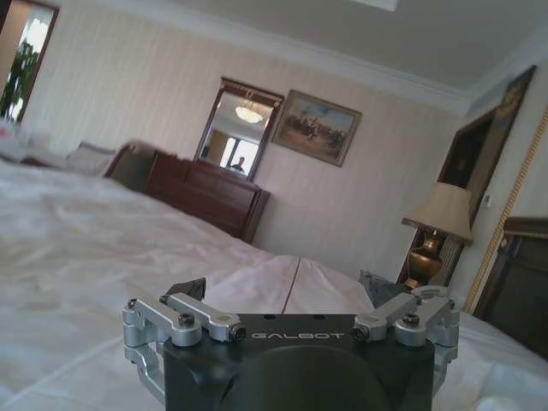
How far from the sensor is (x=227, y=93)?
142.25 inches

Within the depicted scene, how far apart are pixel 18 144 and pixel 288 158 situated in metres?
2.82

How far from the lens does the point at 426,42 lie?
2.71 meters

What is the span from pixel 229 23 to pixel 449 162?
8.784 ft

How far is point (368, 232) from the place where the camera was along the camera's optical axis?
3377mm

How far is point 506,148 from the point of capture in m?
2.09

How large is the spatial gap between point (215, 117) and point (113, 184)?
2115mm

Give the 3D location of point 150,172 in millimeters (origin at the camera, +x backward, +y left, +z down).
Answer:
(-3308, 1188, -349)

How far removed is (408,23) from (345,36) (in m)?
0.63

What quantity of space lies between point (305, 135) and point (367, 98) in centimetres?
73.2

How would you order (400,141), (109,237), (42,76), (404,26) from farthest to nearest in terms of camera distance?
1. (42,76)
2. (400,141)
3. (404,26)
4. (109,237)

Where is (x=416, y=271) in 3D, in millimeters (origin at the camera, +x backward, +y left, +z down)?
(-2081, -912, 400)

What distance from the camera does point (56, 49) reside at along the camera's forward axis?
3974mm

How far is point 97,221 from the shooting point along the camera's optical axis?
0.99 m

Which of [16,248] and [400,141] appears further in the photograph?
[400,141]

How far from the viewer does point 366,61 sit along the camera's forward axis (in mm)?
3348

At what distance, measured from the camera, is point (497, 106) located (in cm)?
250.2

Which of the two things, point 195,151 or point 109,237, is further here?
point 195,151

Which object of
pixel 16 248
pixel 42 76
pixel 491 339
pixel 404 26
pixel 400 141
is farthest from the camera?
pixel 42 76

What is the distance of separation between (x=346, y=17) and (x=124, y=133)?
2.64 metres

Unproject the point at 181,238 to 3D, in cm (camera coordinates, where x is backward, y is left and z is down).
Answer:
(-120.6, 32.1, 11.0)

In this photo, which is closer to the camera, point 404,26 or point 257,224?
point 404,26

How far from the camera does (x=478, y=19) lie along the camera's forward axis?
2.25m
